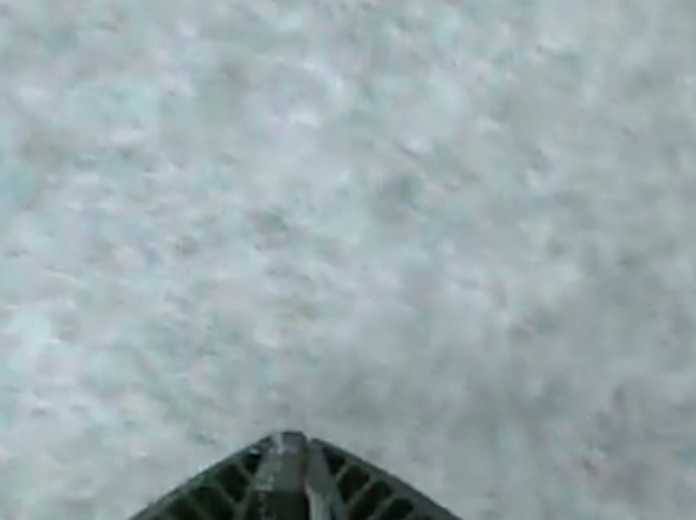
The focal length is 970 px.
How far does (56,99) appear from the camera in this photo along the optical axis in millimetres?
126

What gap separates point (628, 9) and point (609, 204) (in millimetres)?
27

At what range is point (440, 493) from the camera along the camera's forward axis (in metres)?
0.132

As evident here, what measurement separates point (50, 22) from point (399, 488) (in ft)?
0.241

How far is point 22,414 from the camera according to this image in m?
0.125

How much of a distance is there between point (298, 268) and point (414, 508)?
37 mm

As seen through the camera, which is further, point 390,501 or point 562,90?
point 562,90

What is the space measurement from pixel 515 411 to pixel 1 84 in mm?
80

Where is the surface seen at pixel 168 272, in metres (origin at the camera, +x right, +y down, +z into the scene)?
(-0.024, 0.002, 0.128)

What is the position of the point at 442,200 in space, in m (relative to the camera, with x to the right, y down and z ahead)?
(0.013, -0.008, 0.132)

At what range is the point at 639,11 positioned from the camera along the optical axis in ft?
0.446

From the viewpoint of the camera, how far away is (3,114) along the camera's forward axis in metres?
0.126

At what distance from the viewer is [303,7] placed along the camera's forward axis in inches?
5.13

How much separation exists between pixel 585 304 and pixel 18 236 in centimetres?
7.6

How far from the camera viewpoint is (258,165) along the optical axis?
129 mm

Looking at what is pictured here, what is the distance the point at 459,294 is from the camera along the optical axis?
132mm

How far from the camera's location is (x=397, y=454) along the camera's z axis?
0.430ft

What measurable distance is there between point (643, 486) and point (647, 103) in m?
0.053

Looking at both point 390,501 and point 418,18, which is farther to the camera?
point 418,18

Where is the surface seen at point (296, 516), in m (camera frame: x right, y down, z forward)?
(-0.006, 0.030, 0.114)
